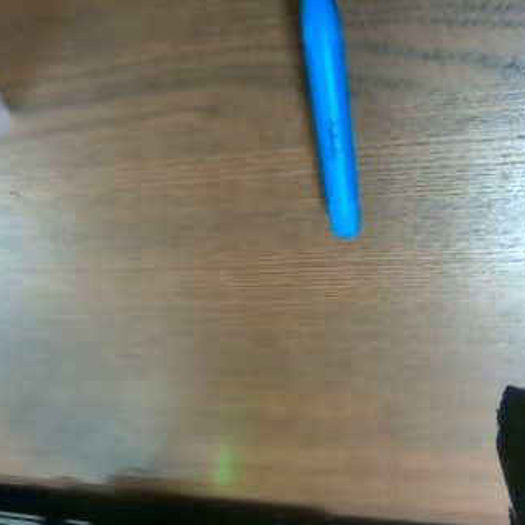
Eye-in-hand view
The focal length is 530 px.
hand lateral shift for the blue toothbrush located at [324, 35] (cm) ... 2.9 right
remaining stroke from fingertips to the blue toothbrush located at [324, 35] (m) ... 0.082
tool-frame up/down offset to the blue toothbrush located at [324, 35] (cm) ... 5.9 up
